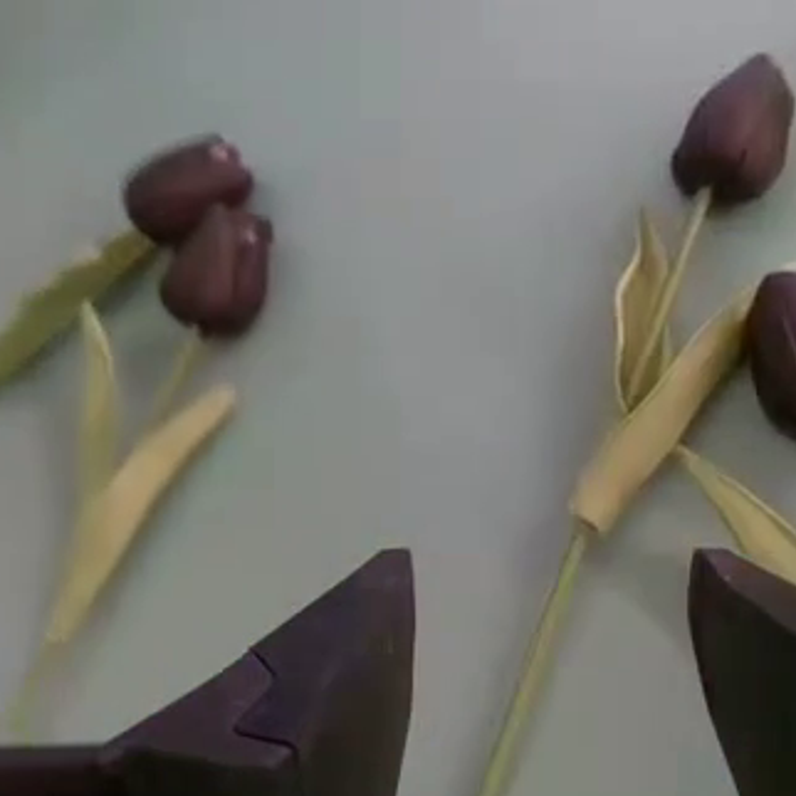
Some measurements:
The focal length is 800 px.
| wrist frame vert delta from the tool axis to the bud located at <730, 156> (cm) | 5 up |
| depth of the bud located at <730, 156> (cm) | 23 |
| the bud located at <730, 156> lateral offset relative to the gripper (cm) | 6 to the right |
